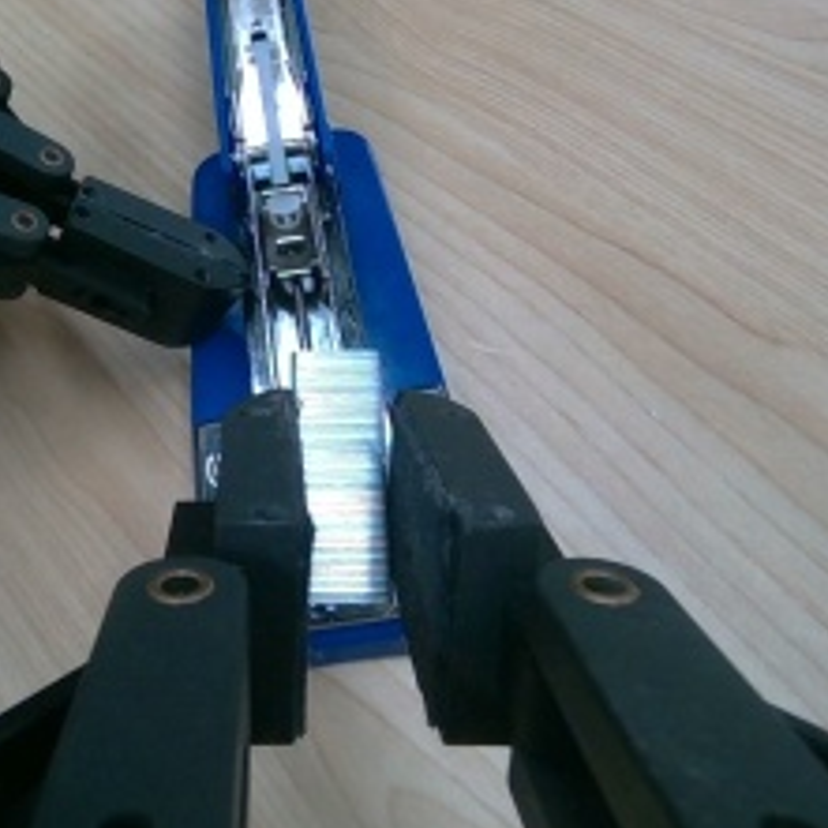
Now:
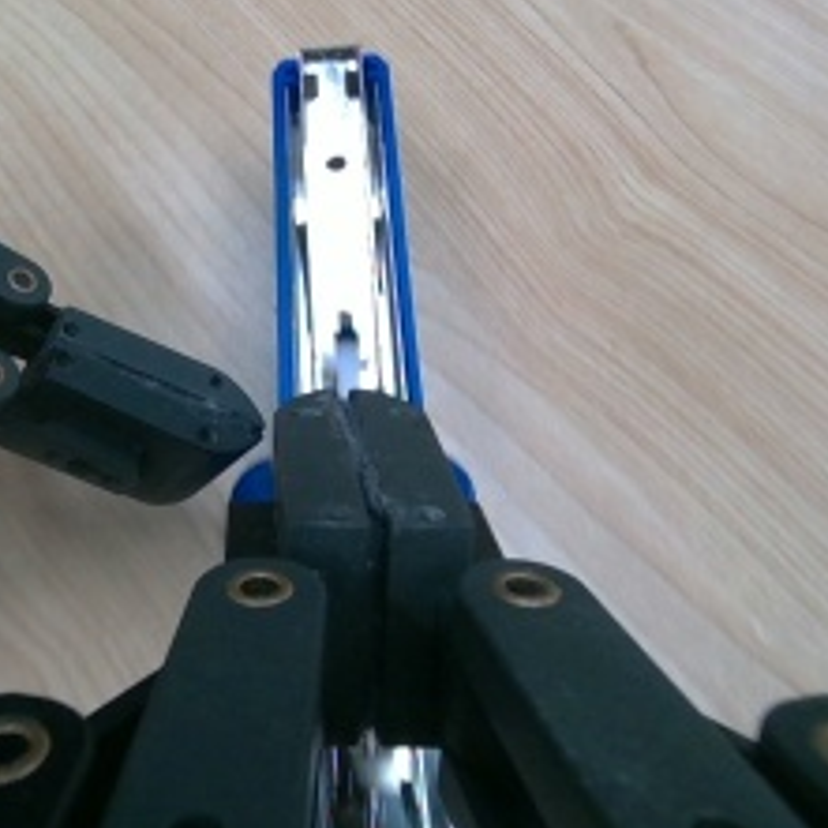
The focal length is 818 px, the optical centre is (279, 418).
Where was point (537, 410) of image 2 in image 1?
[423, 109]
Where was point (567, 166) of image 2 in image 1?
out of view
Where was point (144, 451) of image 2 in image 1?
moved
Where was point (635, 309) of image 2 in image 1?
[495, 36]
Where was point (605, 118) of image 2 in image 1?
out of view
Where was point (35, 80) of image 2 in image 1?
out of view
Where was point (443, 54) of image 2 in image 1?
out of view
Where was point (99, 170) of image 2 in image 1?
[75, 9]
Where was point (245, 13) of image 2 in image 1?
out of view
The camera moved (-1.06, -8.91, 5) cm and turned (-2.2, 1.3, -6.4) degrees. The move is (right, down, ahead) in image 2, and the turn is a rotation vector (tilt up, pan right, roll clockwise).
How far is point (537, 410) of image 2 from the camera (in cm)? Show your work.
In image 1: (423, 109)
Lens distortion: small
Without the rotation = (423, 109) rotated by (2.2, -1.3, 6.4) degrees = (442, 91)
Parallax in y = 91 − 410 = -319 px
Pixels from centre = 91 − 418 = -327 px
Depth = (focal length × move down − pixels from centre × move ahead) ÷ parallax = (818 × (-8.91) − (-327) × 5) ÷ (-319) = (-7288.38 − (-1635)) ÷ (-319) = -5653.38 ÷ (-319) = 17.7 cm
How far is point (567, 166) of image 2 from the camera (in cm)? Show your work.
In image 1: out of view, so can't triangulate
Depth by eye ≈ 20.4 cm
